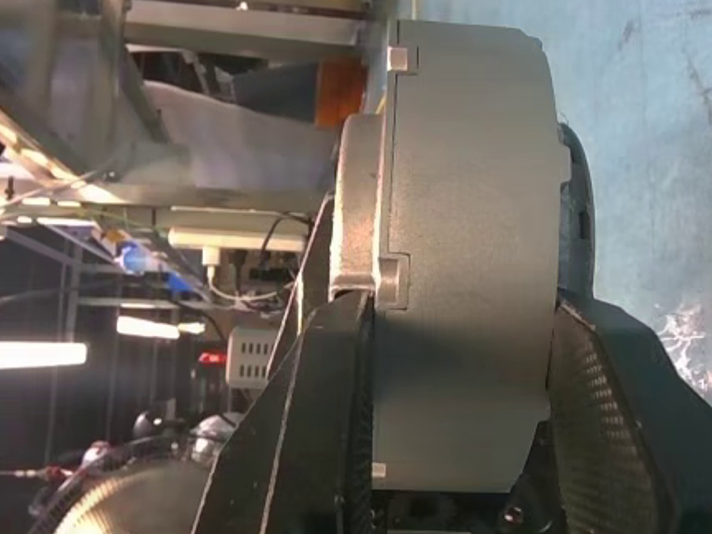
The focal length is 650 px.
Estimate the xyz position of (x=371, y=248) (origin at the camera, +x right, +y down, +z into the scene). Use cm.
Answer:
(0.2, -0.3, 9.7)

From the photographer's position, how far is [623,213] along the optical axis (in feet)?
0.816

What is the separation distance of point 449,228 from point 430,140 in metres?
0.014

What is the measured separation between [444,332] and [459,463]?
0.024 metres

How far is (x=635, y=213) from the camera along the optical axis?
24.1 centimetres

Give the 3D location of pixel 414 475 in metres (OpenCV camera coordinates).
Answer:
(0.009, 0.032, 0.103)

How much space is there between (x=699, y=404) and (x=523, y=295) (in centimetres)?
2.7

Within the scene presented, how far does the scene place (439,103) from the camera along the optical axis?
0.316 feet

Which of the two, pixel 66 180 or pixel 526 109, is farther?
pixel 66 180

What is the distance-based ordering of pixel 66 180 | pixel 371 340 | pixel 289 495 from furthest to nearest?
pixel 66 180, pixel 371 340, pixel 289 495

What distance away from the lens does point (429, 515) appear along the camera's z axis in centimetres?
12.3

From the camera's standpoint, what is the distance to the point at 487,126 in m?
0.094

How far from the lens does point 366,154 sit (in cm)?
10.4

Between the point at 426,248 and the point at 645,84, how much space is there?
0.190 meters

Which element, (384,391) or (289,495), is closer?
(289,495)

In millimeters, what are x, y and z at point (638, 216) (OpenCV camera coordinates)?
(104, -19, 238)

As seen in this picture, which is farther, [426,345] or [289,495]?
[426,345]

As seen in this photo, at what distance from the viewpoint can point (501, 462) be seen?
0.101 metres

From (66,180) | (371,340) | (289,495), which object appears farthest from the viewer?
(66,180)

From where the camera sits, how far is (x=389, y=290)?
0.294 ft

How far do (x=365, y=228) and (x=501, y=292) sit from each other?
22 millimetres

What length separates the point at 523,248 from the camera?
0.090 meters
